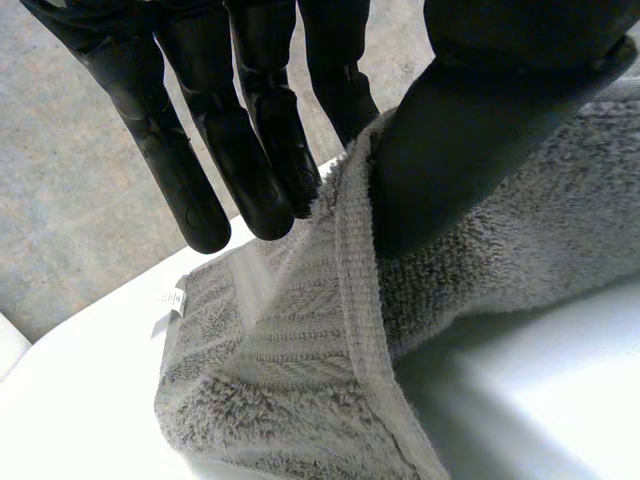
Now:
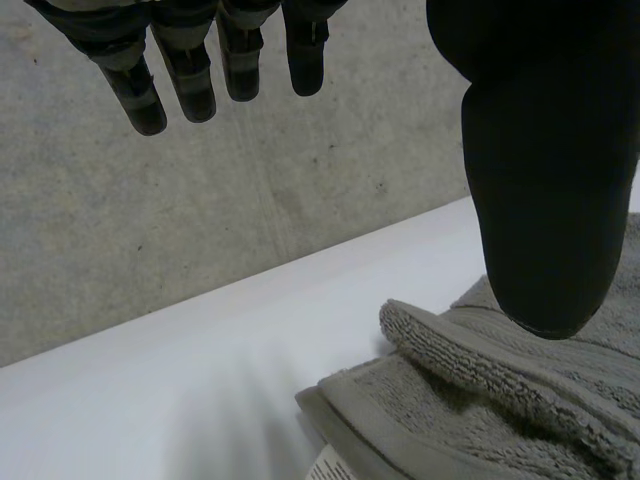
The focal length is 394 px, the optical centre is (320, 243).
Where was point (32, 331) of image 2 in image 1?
[127, 258]
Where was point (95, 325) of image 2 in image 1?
[176, 245]
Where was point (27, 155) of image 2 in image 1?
[80, 101]
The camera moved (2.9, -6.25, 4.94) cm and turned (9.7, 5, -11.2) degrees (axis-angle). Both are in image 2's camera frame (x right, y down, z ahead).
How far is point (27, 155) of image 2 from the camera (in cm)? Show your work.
In image 1: (80, 101)
Lens distortion: small
Corrected for the turn = (80, 101) rotated by (-9.7, -5, 11.2) degrees = (72, 121)
Parallax in x = 72 − 27 = 45 px
Pixels from centre = 72 − 320 = -248 px
Depth = (focal length × move right − pixels from centre × move ahead) ÷ parallax = (394 × 2.9 − (-248) × 4.94) ÷ 45 = (1142.6 − (-1225.12)) ÷ 45 = 2367.72 ÷ 45 = 52.6 cm
